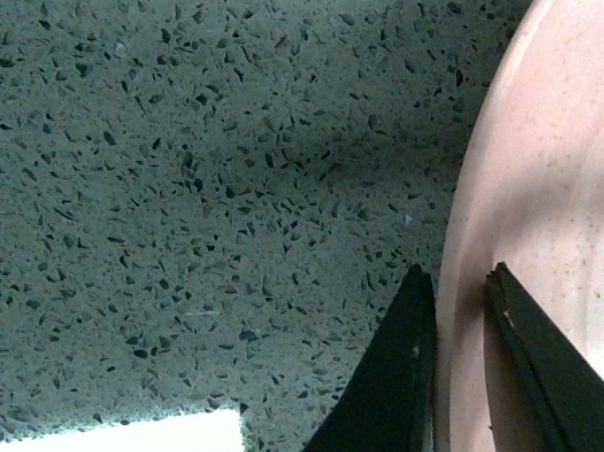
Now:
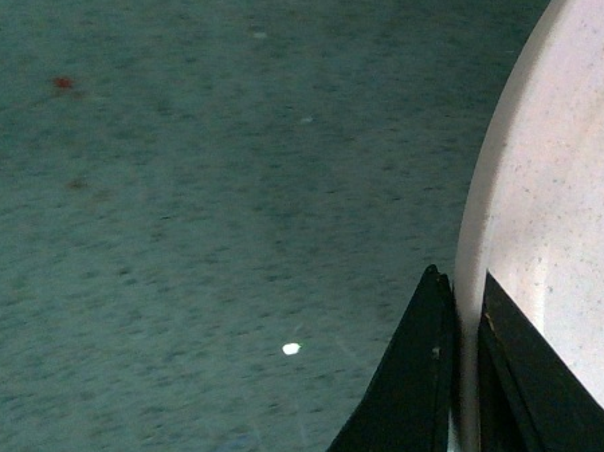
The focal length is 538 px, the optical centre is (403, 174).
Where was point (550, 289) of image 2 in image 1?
moved
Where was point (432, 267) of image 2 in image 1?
on the gripper
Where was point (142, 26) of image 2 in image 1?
out of view
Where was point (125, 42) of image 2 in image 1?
out of view
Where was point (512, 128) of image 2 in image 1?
moved
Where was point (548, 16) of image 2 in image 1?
moved
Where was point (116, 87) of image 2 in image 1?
out of view
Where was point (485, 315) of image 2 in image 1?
on the gripper
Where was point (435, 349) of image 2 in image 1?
on the gripper
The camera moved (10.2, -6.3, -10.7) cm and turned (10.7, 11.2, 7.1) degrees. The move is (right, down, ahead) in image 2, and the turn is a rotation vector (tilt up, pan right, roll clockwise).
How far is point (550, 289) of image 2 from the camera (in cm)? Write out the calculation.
Match in image 1: it moved, so can't triangulate
Estimated depth ≈ 12.0 cm
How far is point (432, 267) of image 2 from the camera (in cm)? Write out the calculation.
Match in image 1: it moves with the camera, so can't triangulate
Estimated depth ≈ 9.8 cm
